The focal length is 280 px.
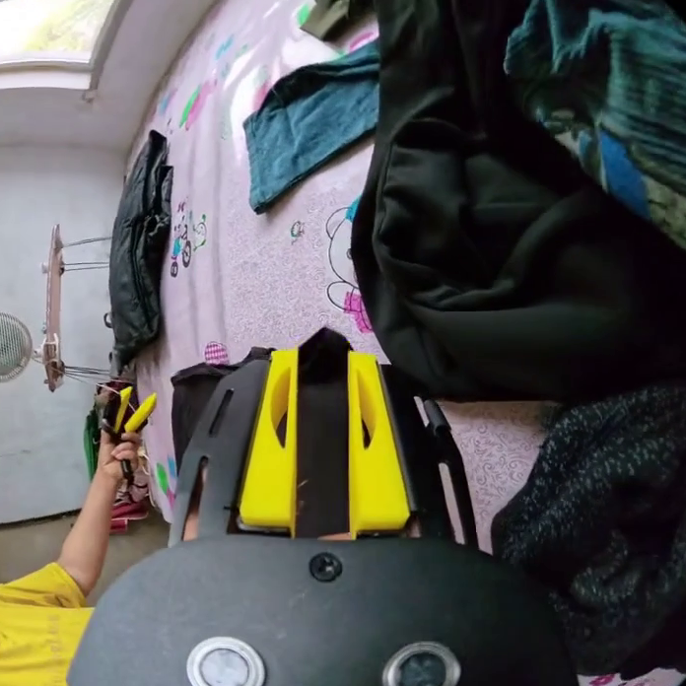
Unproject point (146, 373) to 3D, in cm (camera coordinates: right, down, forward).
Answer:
(-80.9, 12.0, 95.7)

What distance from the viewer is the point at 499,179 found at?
16.2 cm

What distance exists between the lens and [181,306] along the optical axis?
623mm

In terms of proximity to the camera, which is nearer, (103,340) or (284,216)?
(284,216)

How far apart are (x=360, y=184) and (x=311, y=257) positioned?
10.3 centimetres

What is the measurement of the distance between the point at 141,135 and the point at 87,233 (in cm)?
89.8

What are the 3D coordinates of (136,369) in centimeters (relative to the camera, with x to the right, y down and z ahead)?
(-100.7, 12.3, 111.4)

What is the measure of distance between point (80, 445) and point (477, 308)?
99.63 inches

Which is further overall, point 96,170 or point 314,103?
point 96,170

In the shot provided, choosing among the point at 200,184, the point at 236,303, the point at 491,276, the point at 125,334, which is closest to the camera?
the point at 491,276

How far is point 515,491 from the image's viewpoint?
191mm

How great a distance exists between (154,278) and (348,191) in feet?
2.375

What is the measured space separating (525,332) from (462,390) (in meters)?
0.077

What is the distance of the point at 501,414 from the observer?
0.666 ft

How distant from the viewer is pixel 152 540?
1.714 m

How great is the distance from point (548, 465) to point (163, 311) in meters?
0.924

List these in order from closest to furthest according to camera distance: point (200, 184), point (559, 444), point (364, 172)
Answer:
point (559, 444) < point (364, 172) < point (200, 184)

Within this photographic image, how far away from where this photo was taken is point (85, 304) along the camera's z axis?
1535mm

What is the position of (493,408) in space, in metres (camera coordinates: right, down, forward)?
(0.124, 0.052, 0.207)

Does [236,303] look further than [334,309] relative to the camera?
Yes

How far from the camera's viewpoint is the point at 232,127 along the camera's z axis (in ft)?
1.492

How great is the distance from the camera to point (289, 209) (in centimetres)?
34.9

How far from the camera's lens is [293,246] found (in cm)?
34.5
